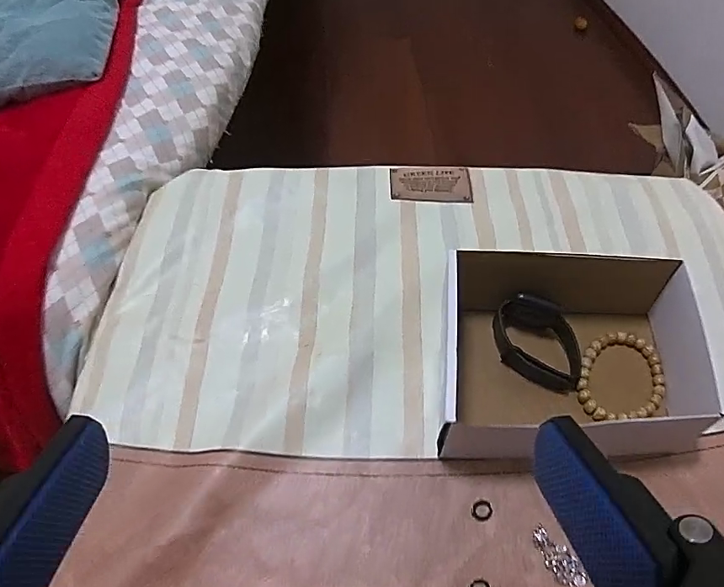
Please estimate how far the point at column 258, row 5 lies from the point at column 313, row 77. (in inches) Answer: Around 23.4 inches
What's the camera's distance to the point at column 657, row 48, in inches? Answer: Around 49.2 inches
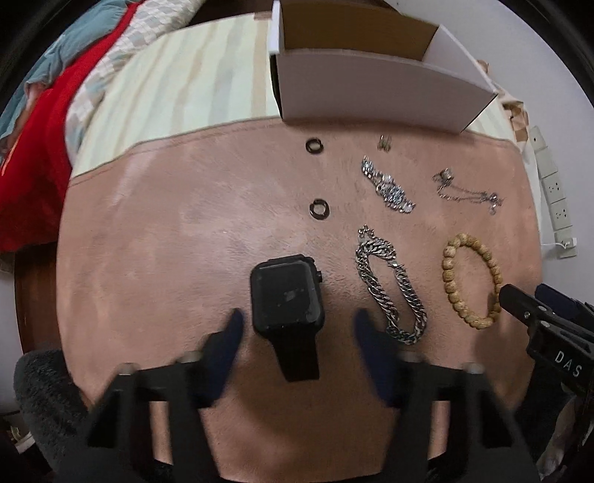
Please estimate how far the point at column 151, row 90 lies from the point at column 307, row 330. (in inches) Answer: Around 12.1 inches
What's the camera's distance to the point at column 190, row 244, in inches? Answer: Around 6.0 inches
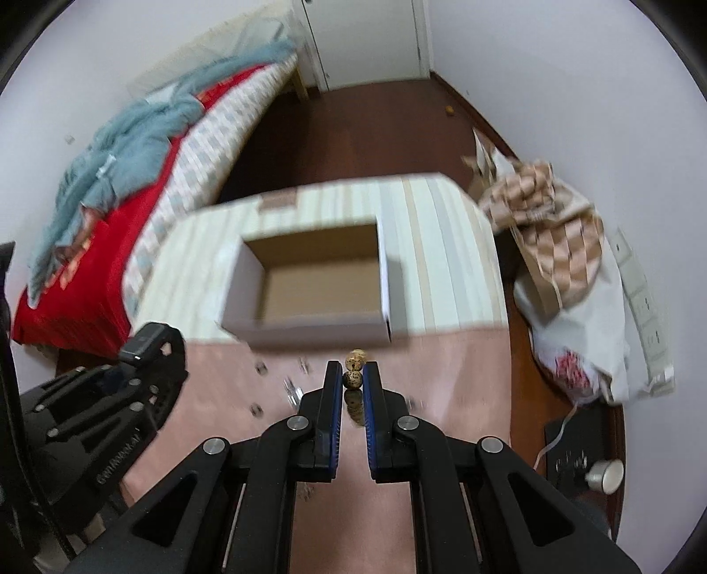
Please estimate how far the point at column 568, row 182 lies from the point at column 245, row 326. (in inches) Answer: Around 39.6 inches
What's the camera's distance to the point at column 245, row 326, in inches? Answer: Around 11.0 inches
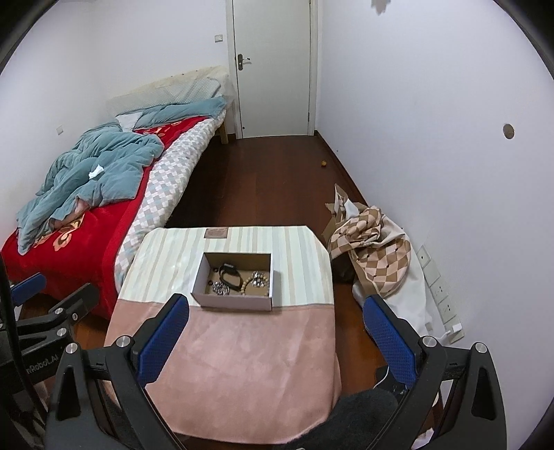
Please estimate how far the point at column 155, row 289 lies from the point at column 385, row 194. (in inches) Answer: Around 46.6 inches
What's the camera's distance to the point at column 385, row 194, in inches? Answer: Around 42.8 inches
